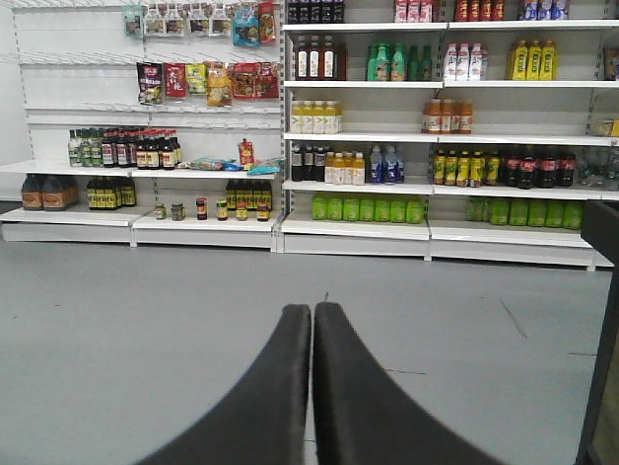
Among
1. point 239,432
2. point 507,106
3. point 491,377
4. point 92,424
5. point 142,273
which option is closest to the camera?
point 239,432

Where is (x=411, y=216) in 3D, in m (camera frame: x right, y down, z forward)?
(0.613, -0.095, 2.932)

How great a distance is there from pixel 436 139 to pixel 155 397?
1920 mm

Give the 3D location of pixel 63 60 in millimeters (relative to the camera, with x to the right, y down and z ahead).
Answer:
(-1565, -1095, 3099)

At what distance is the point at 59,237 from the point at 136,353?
157.4 centimetres

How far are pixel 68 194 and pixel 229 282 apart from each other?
1.50 meters

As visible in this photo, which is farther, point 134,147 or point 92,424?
point 134,147

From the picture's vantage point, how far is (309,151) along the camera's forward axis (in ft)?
9.41

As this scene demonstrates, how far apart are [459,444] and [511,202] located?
3.04m

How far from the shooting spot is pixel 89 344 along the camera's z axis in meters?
1.92

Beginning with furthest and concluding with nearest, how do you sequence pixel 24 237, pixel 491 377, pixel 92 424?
pixel 24 237
pixel 491 377
pixel 92 424

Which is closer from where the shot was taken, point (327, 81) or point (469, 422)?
point (469, 422)

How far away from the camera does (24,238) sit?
10.145 feet

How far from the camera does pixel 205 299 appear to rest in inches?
90.60

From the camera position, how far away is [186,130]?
10.382 feet

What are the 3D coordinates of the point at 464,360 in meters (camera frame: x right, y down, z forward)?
(0.570, 0.472, 1.818)

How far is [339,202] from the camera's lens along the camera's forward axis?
9.689ft

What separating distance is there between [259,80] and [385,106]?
0.79 m

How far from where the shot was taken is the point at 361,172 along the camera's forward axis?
2.77 m

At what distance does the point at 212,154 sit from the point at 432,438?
3.25 m

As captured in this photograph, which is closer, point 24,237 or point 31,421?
point 31,421

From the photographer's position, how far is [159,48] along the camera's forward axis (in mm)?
3025

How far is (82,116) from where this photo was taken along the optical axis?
126.77 inches
